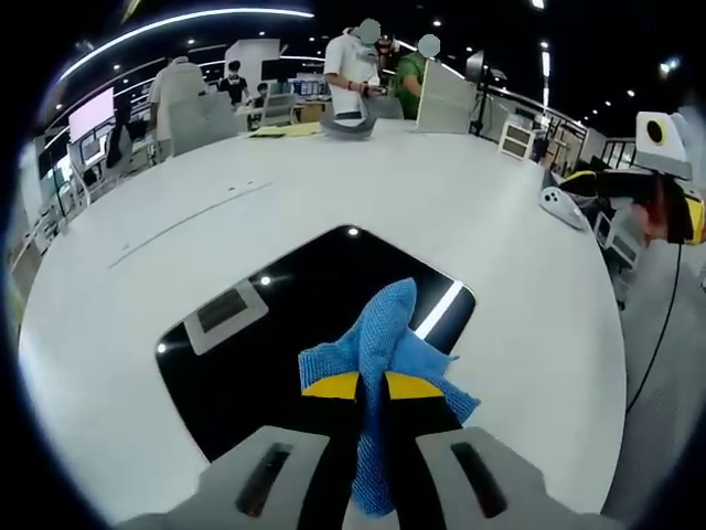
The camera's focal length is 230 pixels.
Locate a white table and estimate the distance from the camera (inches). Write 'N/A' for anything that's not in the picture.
[485, 220], 12.2 in
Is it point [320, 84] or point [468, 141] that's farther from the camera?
The more distant is point [320, 84].
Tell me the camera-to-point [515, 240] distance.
I'd say 11.0 in.
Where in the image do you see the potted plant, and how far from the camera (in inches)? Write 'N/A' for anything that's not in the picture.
N/A
